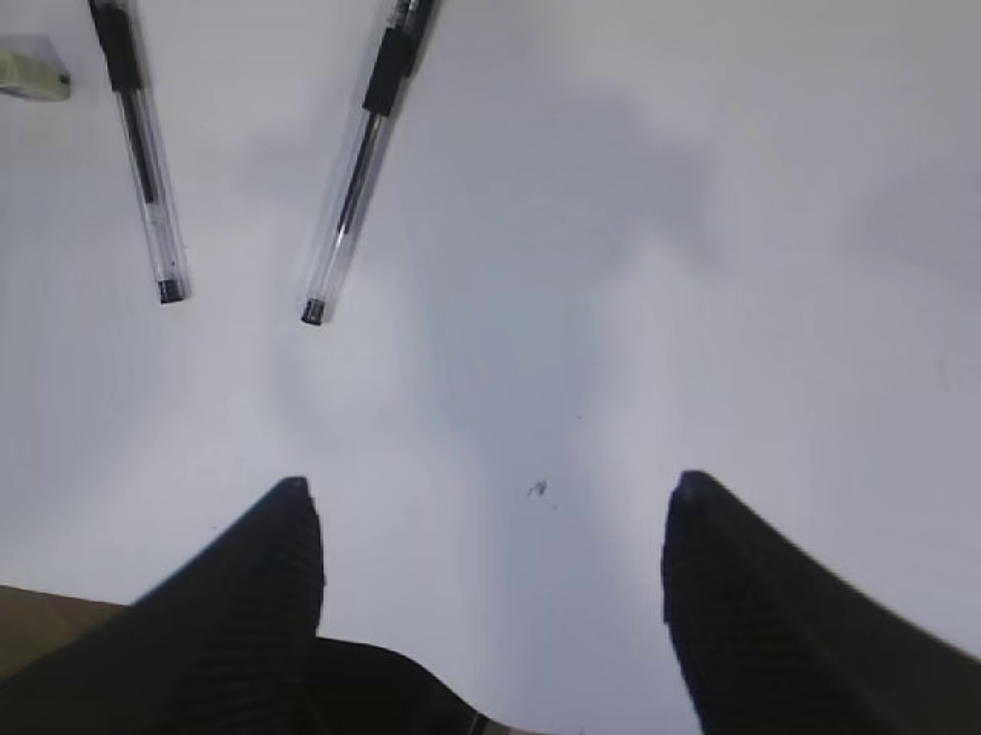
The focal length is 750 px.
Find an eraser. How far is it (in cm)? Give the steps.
Position in the image: (31, 72)
Opposite edges: (29, 99), (38, 60)
Apparent size = √((38 - 29)² + (99 - 60)²) = 40 px
Actual size ≈ 1.6 cm
Distance = focal length · actual size / apparent size = 750 · 1.6 / 40 = 30.0 cm
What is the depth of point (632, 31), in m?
0.267
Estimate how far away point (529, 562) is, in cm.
29.1
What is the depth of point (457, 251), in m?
0.283
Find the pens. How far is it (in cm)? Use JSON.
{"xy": [134, 147], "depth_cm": 29.5}
